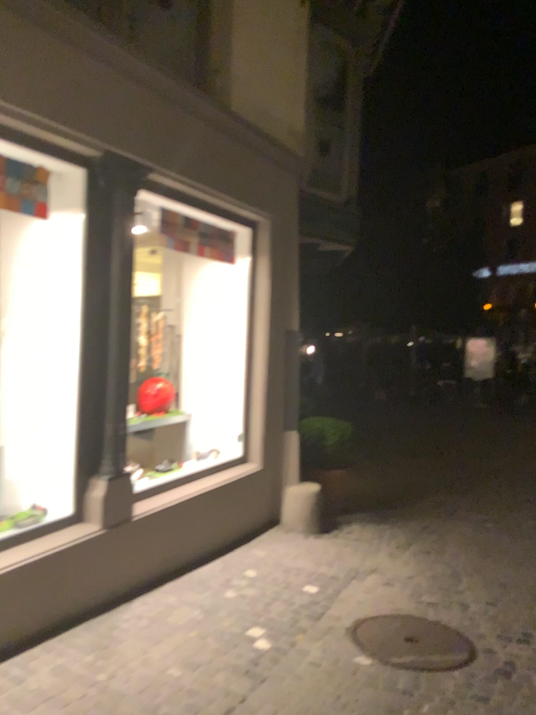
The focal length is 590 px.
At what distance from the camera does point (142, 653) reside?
3.16 meters

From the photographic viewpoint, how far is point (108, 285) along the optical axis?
3.68 meters

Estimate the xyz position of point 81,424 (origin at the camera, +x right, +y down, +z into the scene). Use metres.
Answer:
(-1.15, 0.46, 3.62)

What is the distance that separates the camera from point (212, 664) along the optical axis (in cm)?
310

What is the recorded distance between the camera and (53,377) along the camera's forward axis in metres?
3.59

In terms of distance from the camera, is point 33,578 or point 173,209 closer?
point 33,578

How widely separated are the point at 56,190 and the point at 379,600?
3456mm

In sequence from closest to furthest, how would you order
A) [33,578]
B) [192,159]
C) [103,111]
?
[33,578], [103,111], [192,159]

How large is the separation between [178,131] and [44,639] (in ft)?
11.0

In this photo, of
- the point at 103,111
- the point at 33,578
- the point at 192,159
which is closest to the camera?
the point at 33,578

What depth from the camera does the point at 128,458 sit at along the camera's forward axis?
4.89 meters

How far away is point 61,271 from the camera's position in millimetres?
3580

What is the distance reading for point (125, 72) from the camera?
361 centimetres

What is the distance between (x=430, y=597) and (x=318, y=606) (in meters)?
0.83

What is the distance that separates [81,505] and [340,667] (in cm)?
179

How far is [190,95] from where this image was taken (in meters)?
4.44

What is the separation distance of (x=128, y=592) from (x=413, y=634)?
1853 mm

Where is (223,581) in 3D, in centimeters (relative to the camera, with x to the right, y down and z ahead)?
(-32, 170, 429)

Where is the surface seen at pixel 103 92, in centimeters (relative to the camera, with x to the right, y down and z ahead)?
(-97, -153, 347)

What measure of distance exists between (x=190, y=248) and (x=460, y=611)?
10.9 ft

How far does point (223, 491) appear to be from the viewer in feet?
16.3

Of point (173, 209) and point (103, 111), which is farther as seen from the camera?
point (173, 209)
